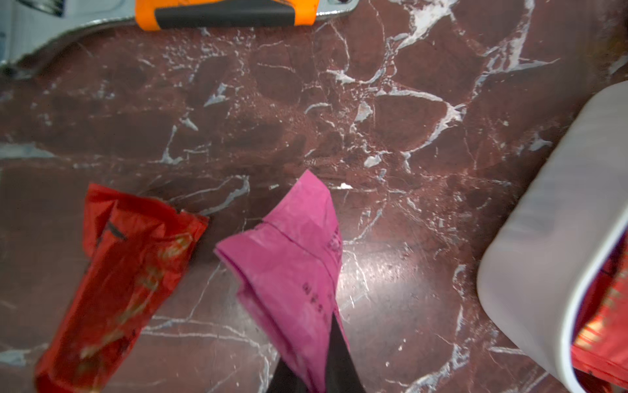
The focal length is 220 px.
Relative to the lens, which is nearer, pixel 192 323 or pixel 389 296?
pixel 192 323

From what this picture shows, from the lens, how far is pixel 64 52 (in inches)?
4.37

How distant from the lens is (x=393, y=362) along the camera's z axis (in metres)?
0.175

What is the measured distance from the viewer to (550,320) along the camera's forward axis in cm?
12.4

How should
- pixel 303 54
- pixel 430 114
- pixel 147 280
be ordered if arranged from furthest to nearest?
1. pixel 430 114
2. pixel 303 54
3. pixel 147 280

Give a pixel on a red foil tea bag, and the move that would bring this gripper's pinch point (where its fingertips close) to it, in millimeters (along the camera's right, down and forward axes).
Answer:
[125,272], offset (-88, -17, 7)

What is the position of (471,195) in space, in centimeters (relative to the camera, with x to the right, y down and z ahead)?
(12.8, -0.1, 17.6)

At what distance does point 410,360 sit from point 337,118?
18.7cm

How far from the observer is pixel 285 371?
62 millimetres

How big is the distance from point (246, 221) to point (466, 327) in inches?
7.95

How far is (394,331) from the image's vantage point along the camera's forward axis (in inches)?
6.78

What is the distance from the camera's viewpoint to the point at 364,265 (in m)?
0.161

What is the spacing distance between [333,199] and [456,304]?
13.8 centimetres

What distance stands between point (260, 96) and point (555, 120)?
0.247 meters

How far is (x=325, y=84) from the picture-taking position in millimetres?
142

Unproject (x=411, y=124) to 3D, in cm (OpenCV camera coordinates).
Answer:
(7.1, -4.8, 15.9)

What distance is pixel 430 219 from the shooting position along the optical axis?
170 mm

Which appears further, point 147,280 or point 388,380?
point 388,380
